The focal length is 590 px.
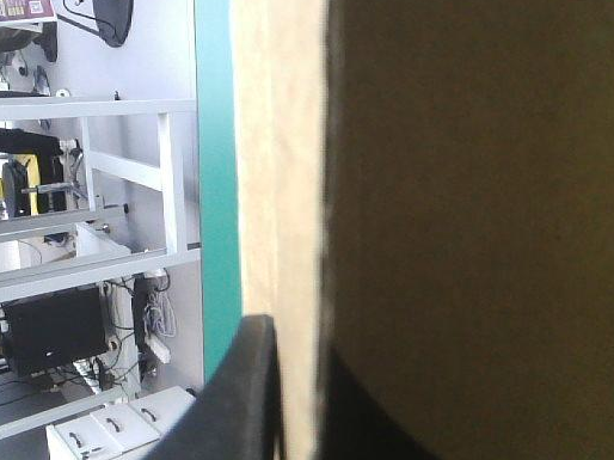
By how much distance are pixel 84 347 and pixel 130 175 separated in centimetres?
81.7

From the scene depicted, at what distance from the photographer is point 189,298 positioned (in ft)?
7.814

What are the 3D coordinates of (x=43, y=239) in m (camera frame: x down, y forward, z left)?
(0.051, 3.085, 1.396)

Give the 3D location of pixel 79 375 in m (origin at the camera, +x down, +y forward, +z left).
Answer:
(0.738, 2.992, 1.153)

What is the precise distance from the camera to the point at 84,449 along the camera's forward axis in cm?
202.5

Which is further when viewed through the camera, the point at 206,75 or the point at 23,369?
the point at 23,369

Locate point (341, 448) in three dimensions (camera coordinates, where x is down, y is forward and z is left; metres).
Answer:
(0.026, 0.074, -0.004)

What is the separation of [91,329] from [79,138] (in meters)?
0.977

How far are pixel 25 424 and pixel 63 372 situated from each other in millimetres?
691

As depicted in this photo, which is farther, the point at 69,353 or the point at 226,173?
the point at 69,353

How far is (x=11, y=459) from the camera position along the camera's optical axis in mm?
2836

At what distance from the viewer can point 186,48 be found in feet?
6.619

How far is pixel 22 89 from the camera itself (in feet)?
11.921

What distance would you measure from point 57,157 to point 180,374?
1.423 m

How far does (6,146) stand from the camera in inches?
116.71

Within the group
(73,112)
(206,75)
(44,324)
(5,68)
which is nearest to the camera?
(206,75)

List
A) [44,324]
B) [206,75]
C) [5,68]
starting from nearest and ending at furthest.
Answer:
[206,75] → [44,324] → [5,68]

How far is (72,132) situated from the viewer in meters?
3.005

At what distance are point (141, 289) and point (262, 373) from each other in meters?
2.714

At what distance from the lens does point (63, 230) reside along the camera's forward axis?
286.9 centimetres

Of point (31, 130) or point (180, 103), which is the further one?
point (31, 130)

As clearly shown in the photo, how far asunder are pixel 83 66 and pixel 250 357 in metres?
3.149

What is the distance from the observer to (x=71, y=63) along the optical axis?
3.043 metres
